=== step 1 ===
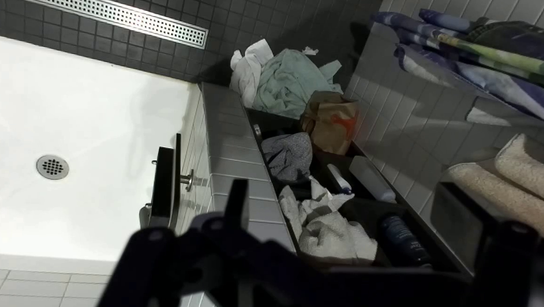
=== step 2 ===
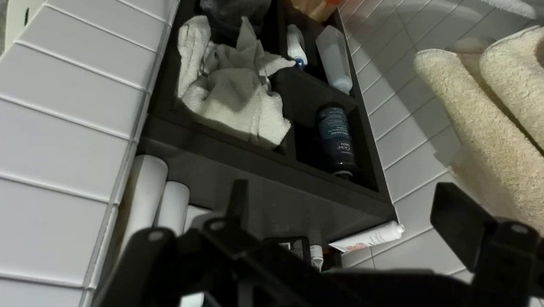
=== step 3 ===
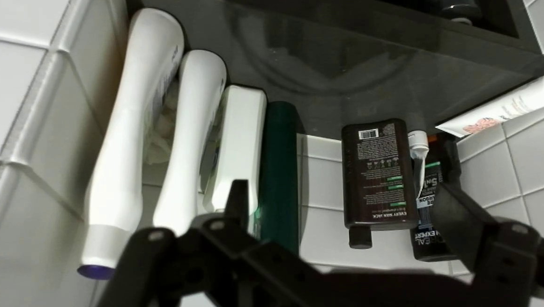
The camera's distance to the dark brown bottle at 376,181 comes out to 41.6 cm.
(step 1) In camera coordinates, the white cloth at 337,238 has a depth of 71.9 cm.
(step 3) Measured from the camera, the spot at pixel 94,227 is 23.3 cm away.
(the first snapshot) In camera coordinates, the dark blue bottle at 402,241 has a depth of 89.3 cm.
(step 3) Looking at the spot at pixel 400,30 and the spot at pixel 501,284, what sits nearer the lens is the spot at pixel 501,284.
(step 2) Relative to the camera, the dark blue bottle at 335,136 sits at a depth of 72.6 cm.
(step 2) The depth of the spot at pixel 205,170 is 44.9 cm.
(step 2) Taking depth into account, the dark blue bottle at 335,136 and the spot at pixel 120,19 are 45.0 cm apart.
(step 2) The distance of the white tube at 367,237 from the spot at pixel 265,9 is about 56.5 cm.
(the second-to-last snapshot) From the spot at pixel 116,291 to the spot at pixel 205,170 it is 36.8 cm.
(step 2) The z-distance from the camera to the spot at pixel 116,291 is 8.4 cm.
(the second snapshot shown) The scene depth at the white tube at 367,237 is 57.9 cm.
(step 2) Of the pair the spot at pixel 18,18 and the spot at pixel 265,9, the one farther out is the spot at pixel 265,9.
